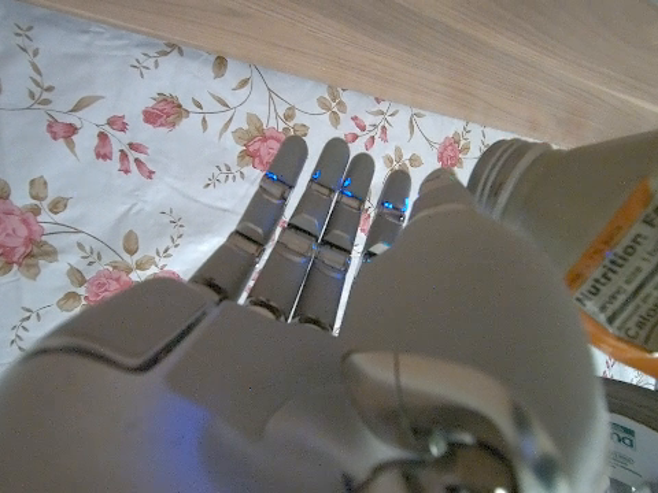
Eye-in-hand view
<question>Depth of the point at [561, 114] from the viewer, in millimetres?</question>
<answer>Approximately 448 millimetres.</answer>
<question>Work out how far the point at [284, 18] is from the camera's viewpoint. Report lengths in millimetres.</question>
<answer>Approximately 274 millimetres.</answer>
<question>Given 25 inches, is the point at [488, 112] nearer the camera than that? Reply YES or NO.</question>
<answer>YES.</answer>
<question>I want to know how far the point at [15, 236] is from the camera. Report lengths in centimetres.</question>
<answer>Approximately 31.4 centimetres.</answer>
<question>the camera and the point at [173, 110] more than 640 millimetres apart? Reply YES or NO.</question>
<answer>NO.</answer>
